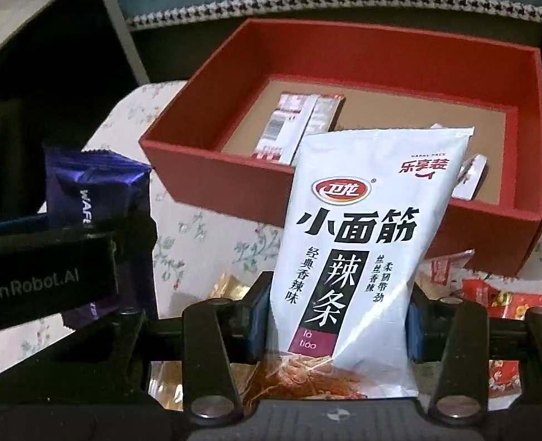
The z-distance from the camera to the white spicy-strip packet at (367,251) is 12 cm.
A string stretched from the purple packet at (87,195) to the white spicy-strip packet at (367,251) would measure 14 cm.
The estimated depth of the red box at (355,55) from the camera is 36 cm.
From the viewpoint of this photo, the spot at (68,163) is 19 cm away.
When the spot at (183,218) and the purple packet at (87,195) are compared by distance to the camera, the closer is the purple packet at (87,195).
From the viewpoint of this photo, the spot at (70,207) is 19 cm away.
